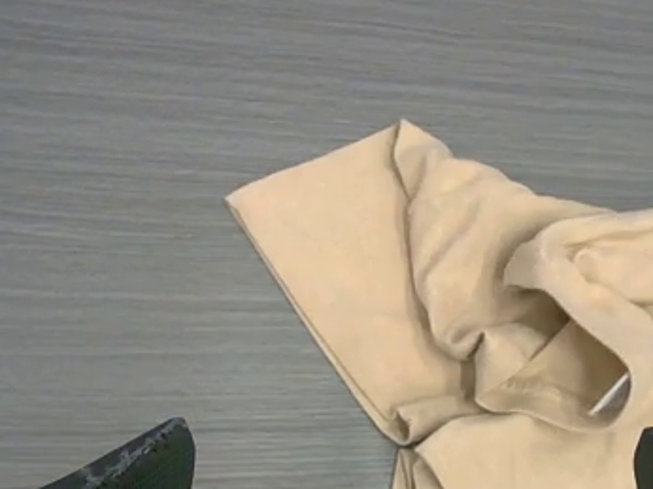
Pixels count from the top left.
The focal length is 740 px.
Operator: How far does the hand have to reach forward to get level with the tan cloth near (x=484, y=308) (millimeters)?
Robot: 209 mm
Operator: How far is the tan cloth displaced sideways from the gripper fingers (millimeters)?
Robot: right by 31 mm
